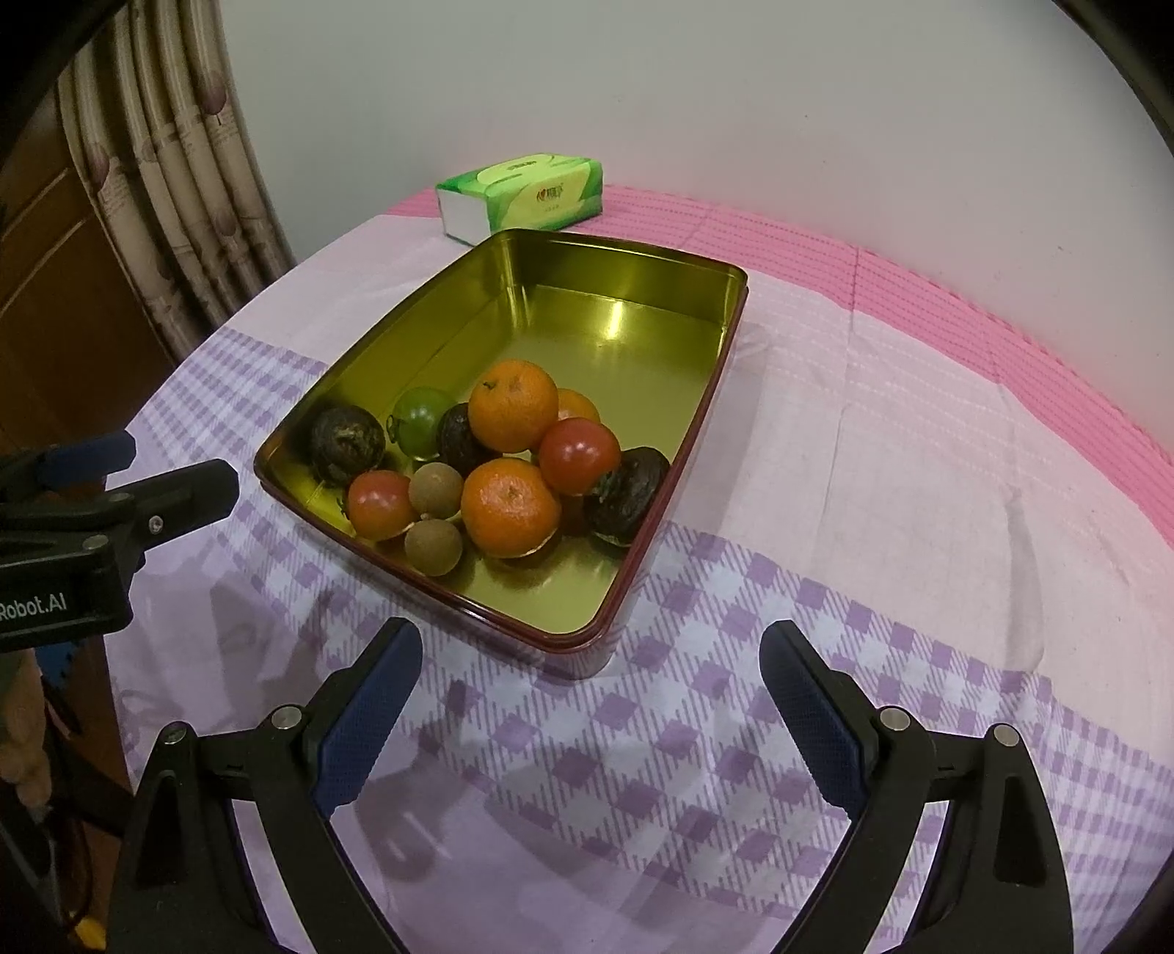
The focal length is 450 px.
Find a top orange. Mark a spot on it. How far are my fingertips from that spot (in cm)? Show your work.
Where the fingertips would meet: at (591, 619), depth: about 12.9 cm
Top orange: at (515, 395), depth: about 16.7 cm
Forward = object depth - fingertip depth = 16.7 - 12.9 = 3.8 cm
Right of the fingertips: about -2.8 cm
Down from the fingertips: about -7.4 cm
Distance = sqrt(forward^2 + right^2 + down^2) = sqrt(3.8^2 + (-2.8)^2 + (-7.4)^2) = 8.8 cm
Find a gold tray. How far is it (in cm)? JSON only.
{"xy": [633, 326], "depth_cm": 27.9}
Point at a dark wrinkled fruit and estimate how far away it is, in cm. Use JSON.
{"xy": [348, 442], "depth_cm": 19.7}
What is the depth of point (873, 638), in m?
0.160
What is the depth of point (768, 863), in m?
0.114
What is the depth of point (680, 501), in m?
0.204
